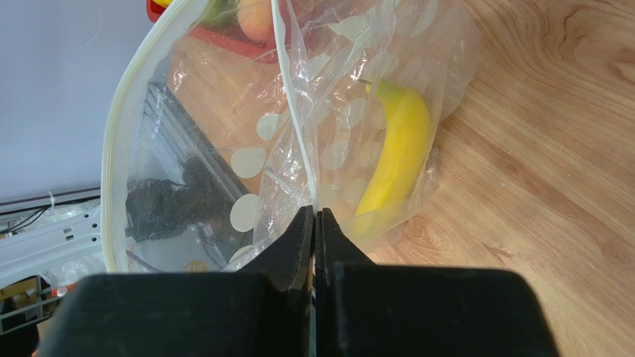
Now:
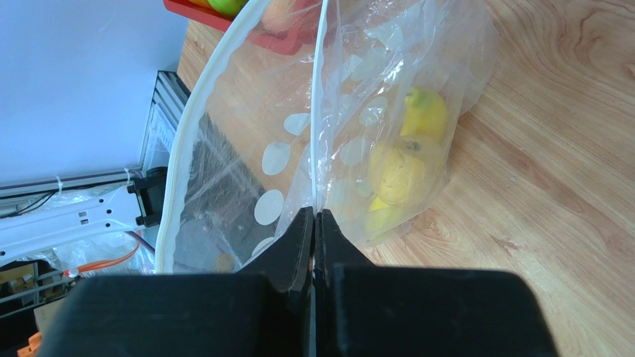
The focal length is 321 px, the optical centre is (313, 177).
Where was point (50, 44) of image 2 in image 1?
[36, 59]
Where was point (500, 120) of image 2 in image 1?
[487, 124]
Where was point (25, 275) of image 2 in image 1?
[28, 290]
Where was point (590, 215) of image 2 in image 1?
[584, 221]
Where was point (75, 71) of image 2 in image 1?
[62, 86]
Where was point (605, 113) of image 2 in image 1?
[594, 113]
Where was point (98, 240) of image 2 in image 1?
[88, 255]
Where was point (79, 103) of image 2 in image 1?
[68, 118]
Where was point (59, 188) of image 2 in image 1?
[52, 204]
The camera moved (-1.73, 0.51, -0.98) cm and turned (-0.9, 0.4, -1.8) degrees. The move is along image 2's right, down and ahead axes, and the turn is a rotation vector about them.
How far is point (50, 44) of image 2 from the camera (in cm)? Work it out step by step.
Same point in image 1: (36, 59)
Lens distortion: small
With the camera's turn undone = (36, 59) rotated by (0.9, -0.4, 1.8) degrees = (34, 44)
Shift in x = 34 - 50 = -16 px
Pixels from centre = 34 - 313 = -279 px
Depth = (focal length * move right - pixels from centre * move ahead) / shift = (321 * (-1.73) - (-279) * (-0.98)) / (-16) = (-555.33 - 273.42) / (-16) = -828.75 / (-16) = 51.8 cm
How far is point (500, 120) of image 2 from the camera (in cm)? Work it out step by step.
Same point in image 1: (487, 124)
Lens distortion: small
With the camera's turn undone = (487, 124) rotated by (0.9, -0.4, 1.8) degrees = (486, 124)
Shift in x = 486 - 500 = -14 px
Pixels from centre = 486 - 313 = 173 px
Depth = (focal length * move right - pixels from centre * move ahead) / shift = (321 * (-1.73) - 173 * (-0.98)) / (-14) = (-555.33 - (-169.54)) / (-14) = -385.79 / (-14) = 27.6 cm
